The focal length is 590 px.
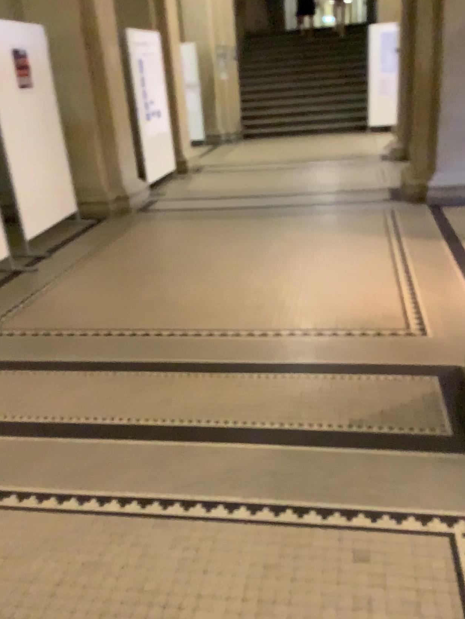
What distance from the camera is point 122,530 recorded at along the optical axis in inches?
78.8

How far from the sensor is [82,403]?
9.25 ft

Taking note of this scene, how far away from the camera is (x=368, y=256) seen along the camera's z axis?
4.55m

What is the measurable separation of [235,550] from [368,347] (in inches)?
61.8

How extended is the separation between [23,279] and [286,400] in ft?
9.34

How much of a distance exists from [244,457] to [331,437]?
372mm

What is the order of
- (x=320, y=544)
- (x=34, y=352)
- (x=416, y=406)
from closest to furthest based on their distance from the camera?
(x=320, y=544) → (x=416, y=406) → (x=34, y=352)

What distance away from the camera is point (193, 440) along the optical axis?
248cm

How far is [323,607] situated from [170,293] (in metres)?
2.78

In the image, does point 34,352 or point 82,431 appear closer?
point 82,431

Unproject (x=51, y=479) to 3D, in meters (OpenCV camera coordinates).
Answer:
(-0.70, 0.66, 2.29)

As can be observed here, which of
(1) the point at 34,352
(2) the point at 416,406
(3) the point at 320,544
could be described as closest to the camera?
(3) the point at 320,544

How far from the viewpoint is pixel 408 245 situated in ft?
15.6

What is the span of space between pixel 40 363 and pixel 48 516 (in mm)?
1321

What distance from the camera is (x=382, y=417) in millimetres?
2510

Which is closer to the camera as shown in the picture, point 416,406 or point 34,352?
point 416,406

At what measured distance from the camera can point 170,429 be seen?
8.41 feet

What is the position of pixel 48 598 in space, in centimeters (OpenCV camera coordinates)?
(-55, 87, 176)

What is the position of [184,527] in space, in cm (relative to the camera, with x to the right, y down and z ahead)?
(-16, 74, 199)

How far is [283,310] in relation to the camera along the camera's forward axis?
371cm

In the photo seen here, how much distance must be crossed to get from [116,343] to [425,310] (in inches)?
72.6

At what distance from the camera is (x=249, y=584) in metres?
1.74
